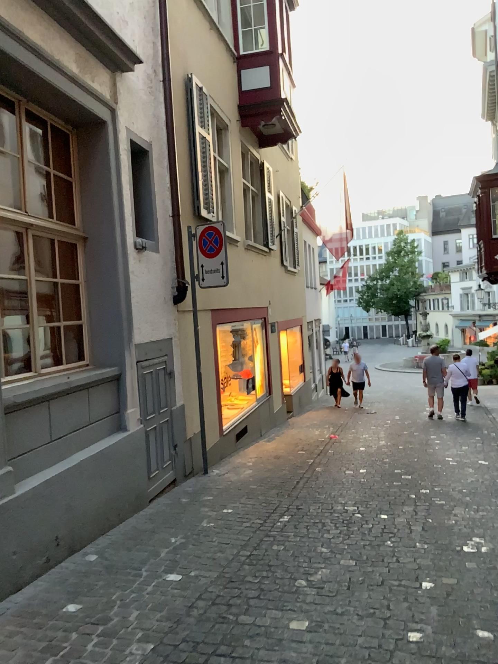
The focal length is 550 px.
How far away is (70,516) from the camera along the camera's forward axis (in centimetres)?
410

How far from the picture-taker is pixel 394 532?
4441 mm

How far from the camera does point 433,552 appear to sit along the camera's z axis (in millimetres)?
4004

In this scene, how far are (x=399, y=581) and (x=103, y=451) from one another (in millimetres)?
2529

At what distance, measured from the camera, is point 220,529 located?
466 centimetres

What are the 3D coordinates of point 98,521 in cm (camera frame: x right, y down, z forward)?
(-122, 161, 453)

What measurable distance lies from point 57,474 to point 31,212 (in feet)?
7.20

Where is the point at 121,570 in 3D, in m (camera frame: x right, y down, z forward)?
(-0.87, 1.69, 3.81)

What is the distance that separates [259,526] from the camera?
469 centimetres

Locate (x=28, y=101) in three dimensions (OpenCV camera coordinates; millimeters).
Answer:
(-1809, -1844, 4566)

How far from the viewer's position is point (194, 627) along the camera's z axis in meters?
3.02

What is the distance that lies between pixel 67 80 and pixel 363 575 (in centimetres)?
428

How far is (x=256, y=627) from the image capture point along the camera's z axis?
2.99 meters

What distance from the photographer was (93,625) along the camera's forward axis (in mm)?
3057

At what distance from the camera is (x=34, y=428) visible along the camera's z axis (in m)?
3.88
